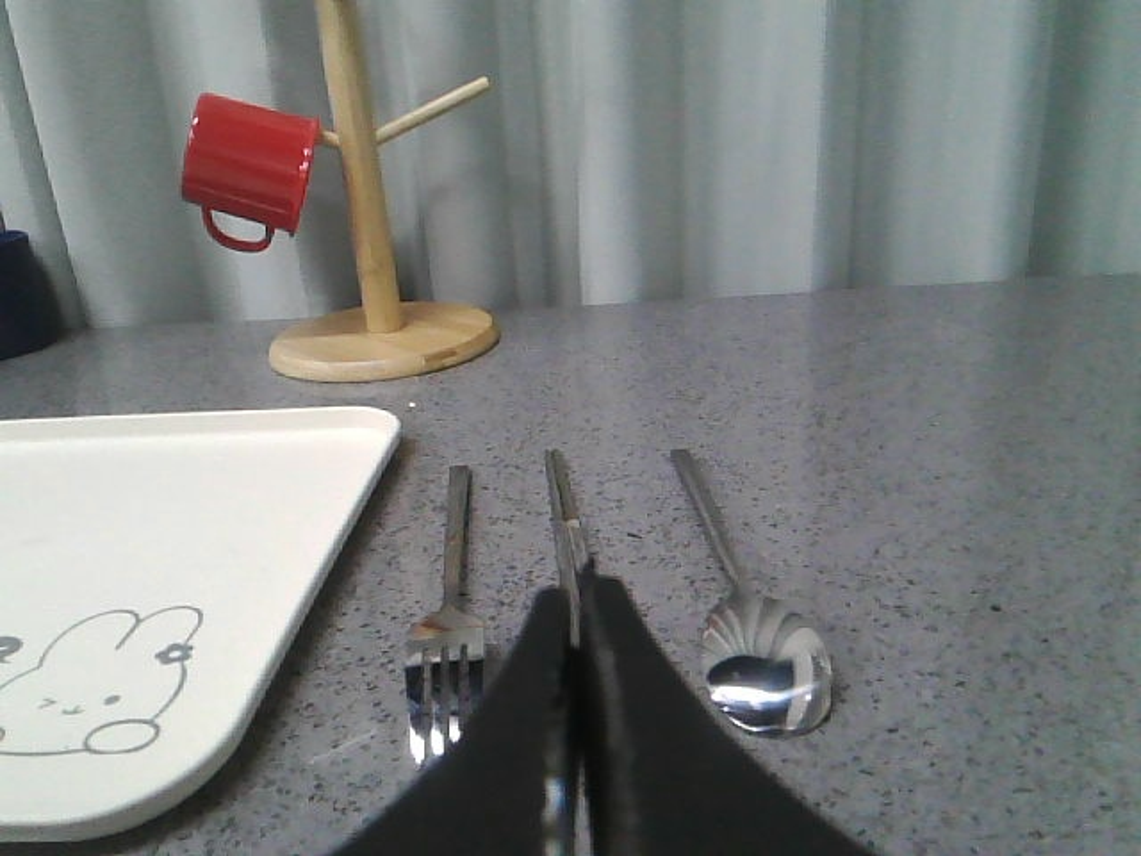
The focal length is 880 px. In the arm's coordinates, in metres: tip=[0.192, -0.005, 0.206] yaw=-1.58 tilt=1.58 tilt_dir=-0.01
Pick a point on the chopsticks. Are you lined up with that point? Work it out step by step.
Chopsticks: pixel (566, 509)
Where the gripper would land if it went straight down: below the image
Offset right in the image ≈ -0.011 m
Offset up in the image ≈ 0.226 m
Image right, in the arm's axes = (cos(yaw), sin(yaw)) = (cos(-1.58), sin(-1.58)) = (-0.009, -1.000)
Image up, in the arm's axes = (-sin(yaw), cos(yaw)) = (1.000, -0.009)
Move = offset right × image right + offset up × image up = -0.011 × (-0.009, -1.000) + 0.226 × (1.000, -0.009) = (0.226, 0.009) m
Goal = tip + move = (0.192, -0.005) + (0.226, 0.009) = (0.418, 0.004) m
Distance to move = √(0.226² + 0.009²) = 0.226 m
Lined up (within 0.02 m)? 0.226 ≥ 0.02, so no
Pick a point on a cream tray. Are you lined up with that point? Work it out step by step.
Cream tray: pixel (198, 537)
Where the gripper would land if it went straight down: below the image
Offset right in the image ≈ -0.159 m
Offset up in the image ≈ 0.216 m
Image right, in the arm's axes = (cos(yaw), sin(yaw)) = (cos(-1.58), sin(-1.58)) = (-0.009, -1.000)
Image up, in the arm's axes = (-sin(yaw), cos(yaw)) = (1.000, -0.009)
Move = offset right × image right + offset up × image up = -0.159 × (-0.009, -1.000) + 0.216 × (1.000, -0.009) = (0.217, 0.157) m
Goal = tip + move = (0.192, -0.005) + (0.217, 0.157) = (0.409, 0.152) m
Distance to move = √(0.217² + 0.157²) = 0.268 m
Lined up (within 0.02 m)? 0.268 ≥ 0.02, so no
